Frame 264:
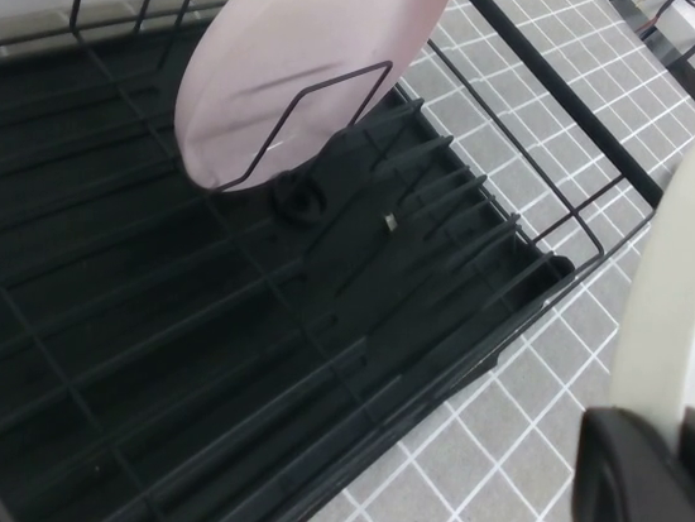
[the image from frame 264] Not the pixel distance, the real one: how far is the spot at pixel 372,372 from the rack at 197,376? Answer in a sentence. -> The distance separating the spot at pixel 372,372 and the rack at 197,376 is roughly 10.3 centimeters.
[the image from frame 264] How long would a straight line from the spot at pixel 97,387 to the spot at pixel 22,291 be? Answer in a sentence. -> The vector from the spot at pixel 97,387 to the spot at pixel 22,291 has a length of 6.5 centimeters.
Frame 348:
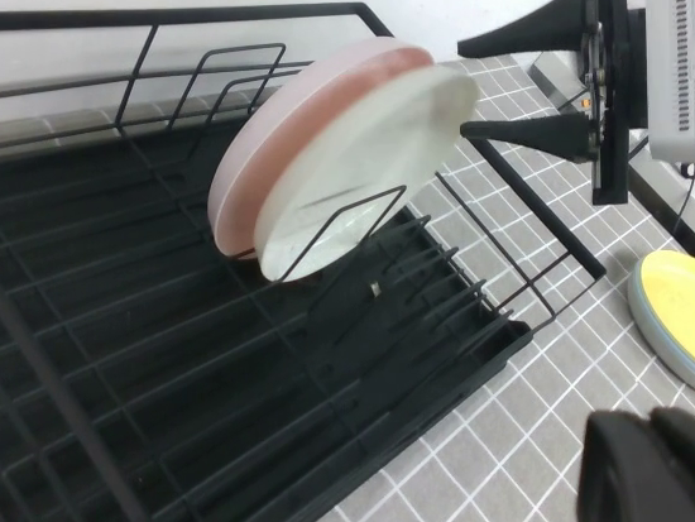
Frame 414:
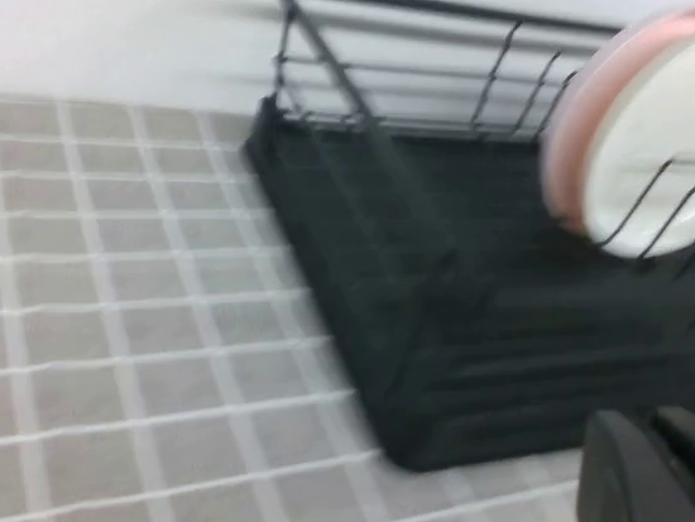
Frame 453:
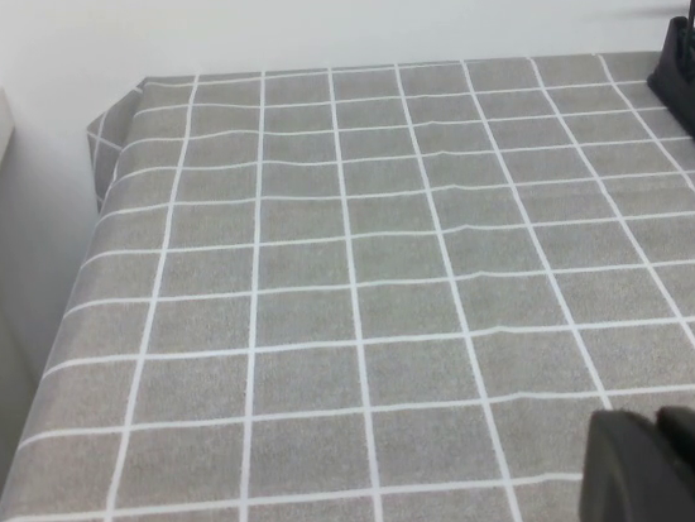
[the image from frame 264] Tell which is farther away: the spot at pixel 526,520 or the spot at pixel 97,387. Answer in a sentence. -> As for the spot at pixel 526,520 and the spot at pixel 97,387, the farther away is the spot at pixel 526,520.
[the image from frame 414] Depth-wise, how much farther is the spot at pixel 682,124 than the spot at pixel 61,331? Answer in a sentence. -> The distance from the camera to the spot at pixel 682,124 exceeds that to the spot at pixel 61,331 by 12.4 centimeters.
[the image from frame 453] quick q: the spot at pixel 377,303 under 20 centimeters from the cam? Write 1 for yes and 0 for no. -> 0
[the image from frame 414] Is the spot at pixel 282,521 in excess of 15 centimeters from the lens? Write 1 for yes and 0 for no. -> 1
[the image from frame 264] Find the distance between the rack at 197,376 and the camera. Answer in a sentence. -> In camera coordinates, the rack at 197,376 has a depth of 39.0 centimeters.
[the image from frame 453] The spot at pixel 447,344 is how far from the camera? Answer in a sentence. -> Seen from the camera, the spot at pixel 447,344 lies at a depth of 33.5 centimeters.
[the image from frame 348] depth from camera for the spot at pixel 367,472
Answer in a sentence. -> The estimated depth of the spot at pixel 367,472 from the camera is 48.0 centimeters.
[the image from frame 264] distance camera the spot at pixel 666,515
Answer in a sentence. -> Relative to the camera, the spot at pixel 666,515 sits at a depth of 8.0 centimeters.
